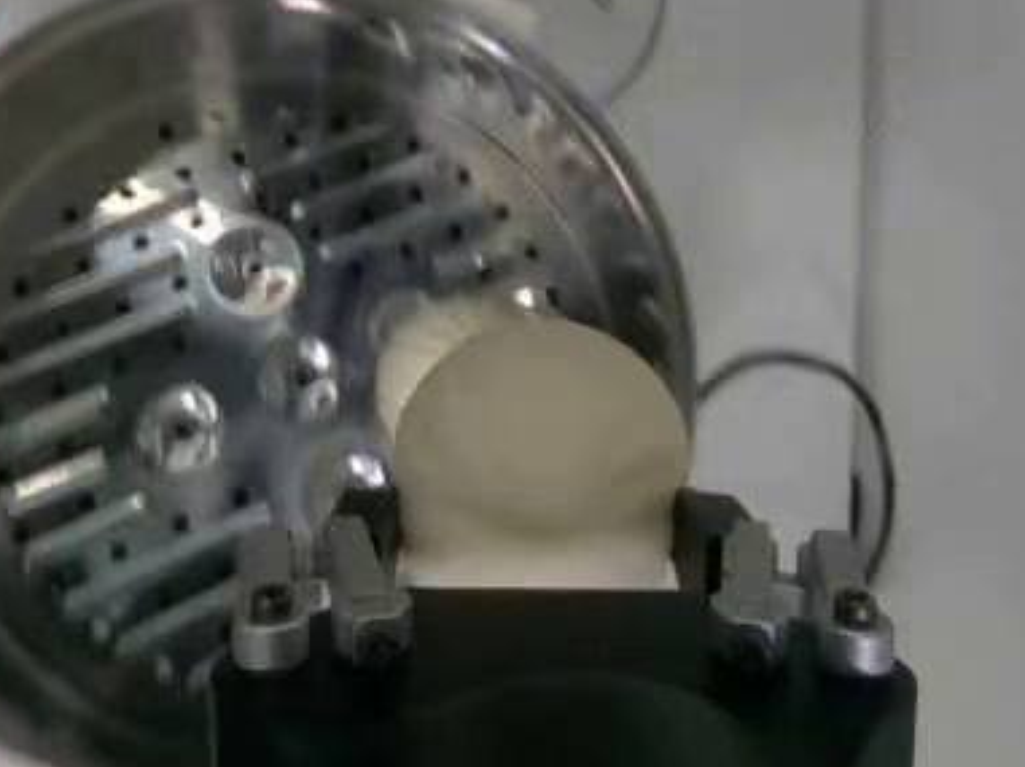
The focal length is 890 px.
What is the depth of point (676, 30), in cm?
65.1
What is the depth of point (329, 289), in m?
0.390
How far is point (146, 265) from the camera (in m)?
0.376
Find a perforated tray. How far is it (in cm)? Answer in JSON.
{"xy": [135, 418], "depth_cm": 35.9}
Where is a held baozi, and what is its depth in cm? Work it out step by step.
Position in the image: (528, 442)
Opposite edges: (396, 450), (689, 455)
Size in pixels = sqrt((689 - 396)^2 + (455 - 450)^2) = 293 px
Real size: about 7.6 cm
Distance = focal length * real size / size in pixels = 890 * 7.6 / 293 = 23.1 cm
